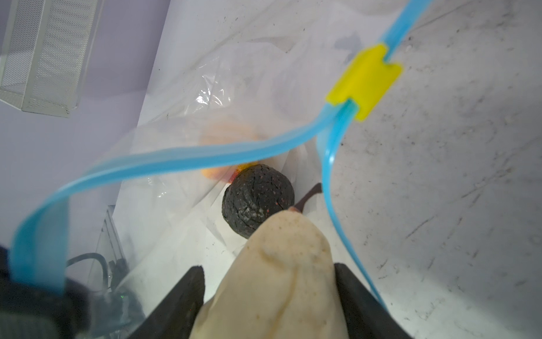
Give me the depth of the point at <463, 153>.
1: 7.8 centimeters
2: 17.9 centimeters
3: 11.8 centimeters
3: 11.8 centimeters
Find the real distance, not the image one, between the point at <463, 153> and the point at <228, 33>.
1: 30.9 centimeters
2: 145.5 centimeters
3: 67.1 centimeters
1: 30.9 centimeters
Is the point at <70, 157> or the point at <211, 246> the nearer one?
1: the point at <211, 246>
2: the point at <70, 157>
1: the point at <211, 246>
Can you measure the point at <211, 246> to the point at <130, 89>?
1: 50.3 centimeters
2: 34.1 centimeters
1: 50.3 centimeters
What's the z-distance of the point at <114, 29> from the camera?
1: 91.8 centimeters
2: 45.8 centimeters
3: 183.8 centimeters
2: 45.8 centimeters
